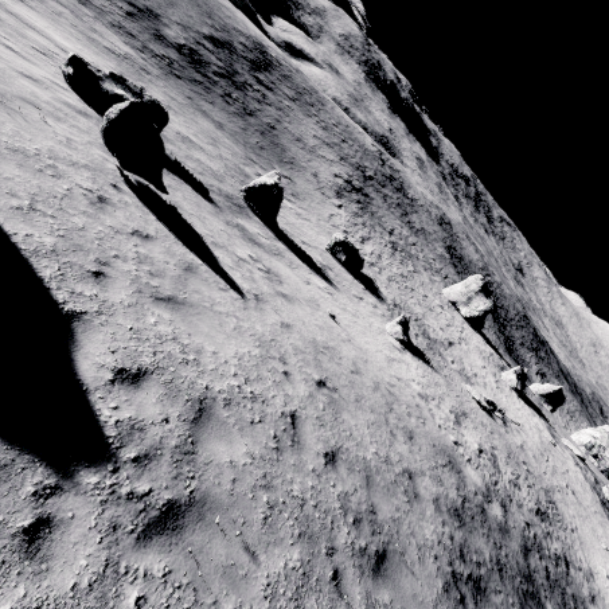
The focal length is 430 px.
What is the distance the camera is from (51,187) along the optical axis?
7784 mm

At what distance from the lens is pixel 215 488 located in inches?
211

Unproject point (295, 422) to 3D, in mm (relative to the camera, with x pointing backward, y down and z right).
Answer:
(-7827, 2221, -171)

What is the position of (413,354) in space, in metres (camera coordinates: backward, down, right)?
(-23.79, 2.85, 6.08)

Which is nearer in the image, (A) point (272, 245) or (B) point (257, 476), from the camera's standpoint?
(B) point (257, 476)

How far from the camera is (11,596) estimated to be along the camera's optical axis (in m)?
3.15

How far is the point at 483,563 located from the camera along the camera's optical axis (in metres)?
10.1

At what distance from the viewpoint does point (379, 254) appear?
145 feet

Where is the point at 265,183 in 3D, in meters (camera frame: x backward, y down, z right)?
(-21.54, -5.76, -1.88)

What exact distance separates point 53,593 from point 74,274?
4351 mm

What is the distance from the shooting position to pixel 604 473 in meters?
49.4

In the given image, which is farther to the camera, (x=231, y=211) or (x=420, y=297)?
(x=420, y=297)

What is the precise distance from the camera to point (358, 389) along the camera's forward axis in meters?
11.9

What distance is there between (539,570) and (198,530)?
13511 millimetres

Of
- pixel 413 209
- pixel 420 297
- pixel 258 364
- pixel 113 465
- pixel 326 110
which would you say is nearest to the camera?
pixel 113 465

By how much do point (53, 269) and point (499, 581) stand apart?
470 inches

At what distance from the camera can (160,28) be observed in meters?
36.5

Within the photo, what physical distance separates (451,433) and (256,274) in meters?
9.77

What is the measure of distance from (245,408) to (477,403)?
22145mm

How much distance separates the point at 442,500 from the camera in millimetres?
10668

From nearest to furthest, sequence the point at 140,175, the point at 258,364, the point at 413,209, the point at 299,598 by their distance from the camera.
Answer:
the point at 299,598 → the point at 258,364 → the point at 140,175 → the point at 413,209

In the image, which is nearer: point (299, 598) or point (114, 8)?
point (299, 598)

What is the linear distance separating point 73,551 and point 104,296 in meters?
3.81
